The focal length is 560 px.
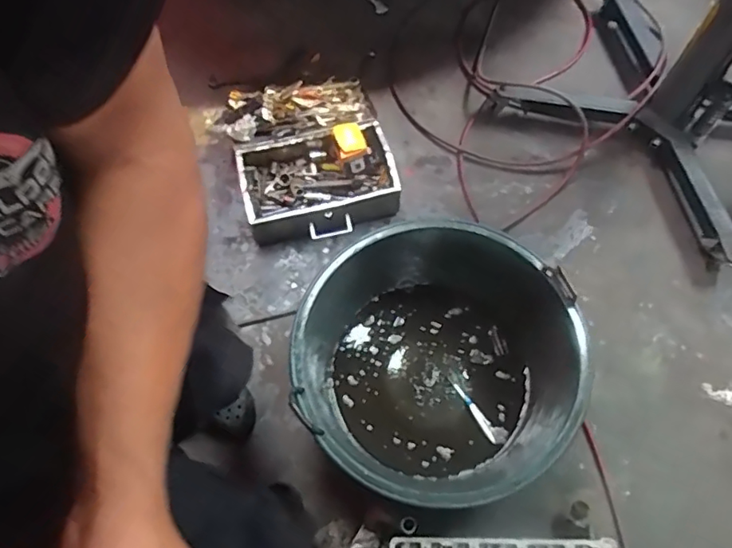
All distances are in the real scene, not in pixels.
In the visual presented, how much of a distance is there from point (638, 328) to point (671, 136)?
22.10 inches

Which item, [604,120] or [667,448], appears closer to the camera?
[667,448]

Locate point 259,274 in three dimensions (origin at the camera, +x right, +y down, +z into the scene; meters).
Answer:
(-0.284, 0.001, 1.484)

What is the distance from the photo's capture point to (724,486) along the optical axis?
4.044 ft

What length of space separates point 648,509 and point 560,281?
1.809 feet

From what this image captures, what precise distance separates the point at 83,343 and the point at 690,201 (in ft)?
5.065

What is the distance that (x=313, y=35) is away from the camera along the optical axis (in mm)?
1866

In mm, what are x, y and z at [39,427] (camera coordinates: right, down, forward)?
(-187, 88, 319)

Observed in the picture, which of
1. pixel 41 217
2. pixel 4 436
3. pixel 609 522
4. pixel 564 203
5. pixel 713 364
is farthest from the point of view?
pixel 564 203

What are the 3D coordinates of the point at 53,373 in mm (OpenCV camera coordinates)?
(-184, 58, 327)

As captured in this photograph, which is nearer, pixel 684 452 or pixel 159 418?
pixel 159 418

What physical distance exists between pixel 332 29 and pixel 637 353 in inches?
54.24

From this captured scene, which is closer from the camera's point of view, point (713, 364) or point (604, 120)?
point (713, 364)

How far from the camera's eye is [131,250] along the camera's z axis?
0.336 m

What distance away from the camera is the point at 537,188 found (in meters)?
1.601

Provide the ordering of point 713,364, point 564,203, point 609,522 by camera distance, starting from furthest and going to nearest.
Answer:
point 564,203 → point 713,364 → point 609,522

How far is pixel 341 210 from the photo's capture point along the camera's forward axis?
146.8 centimetres

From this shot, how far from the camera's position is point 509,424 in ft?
4.265

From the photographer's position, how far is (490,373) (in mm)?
1358

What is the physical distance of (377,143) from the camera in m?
1.530

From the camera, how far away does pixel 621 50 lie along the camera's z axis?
1.834 m

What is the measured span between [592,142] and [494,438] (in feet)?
2.966

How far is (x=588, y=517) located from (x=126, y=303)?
3.914 ft
